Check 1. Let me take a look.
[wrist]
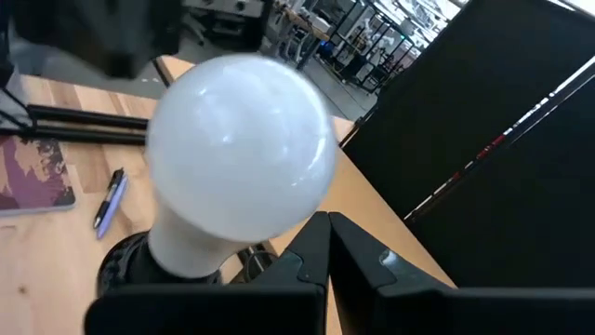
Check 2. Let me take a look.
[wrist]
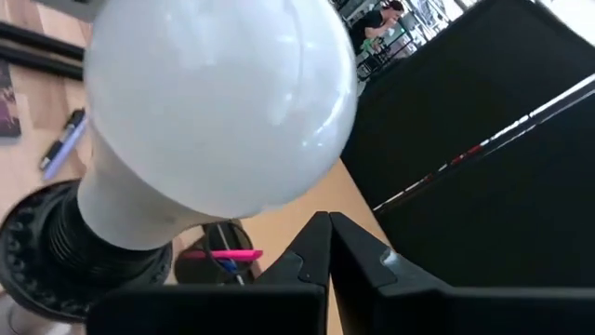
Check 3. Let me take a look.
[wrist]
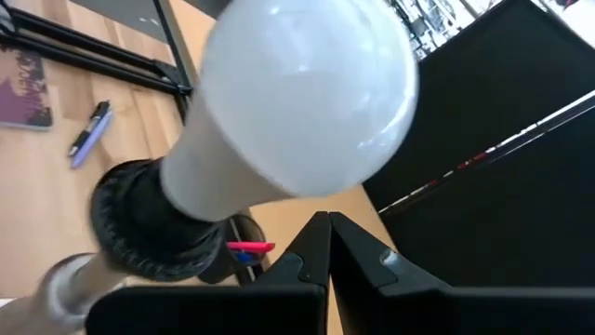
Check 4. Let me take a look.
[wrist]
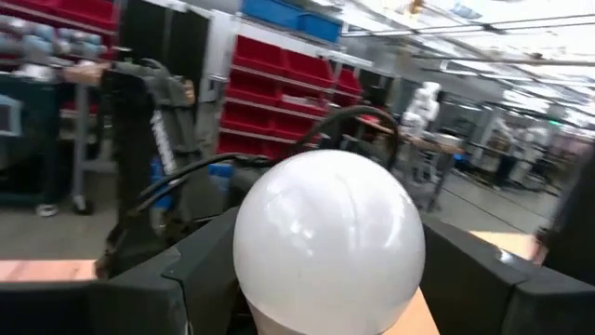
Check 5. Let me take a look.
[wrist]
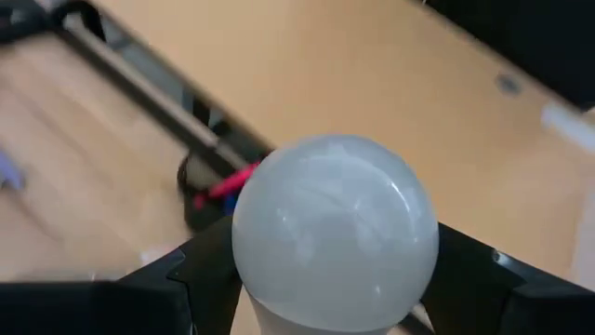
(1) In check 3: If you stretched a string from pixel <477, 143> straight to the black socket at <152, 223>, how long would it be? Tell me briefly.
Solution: Approximately 47.8 inches.
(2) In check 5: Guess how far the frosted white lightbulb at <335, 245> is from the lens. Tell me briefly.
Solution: The depth is 2.8 inches.
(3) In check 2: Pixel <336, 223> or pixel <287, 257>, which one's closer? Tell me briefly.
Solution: The closer one is pixel <287, 257>.
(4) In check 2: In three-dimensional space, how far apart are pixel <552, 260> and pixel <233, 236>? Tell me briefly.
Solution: My estimate is 38.1 inches.
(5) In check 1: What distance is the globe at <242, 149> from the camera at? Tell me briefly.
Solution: 3.2 inches, roughly.
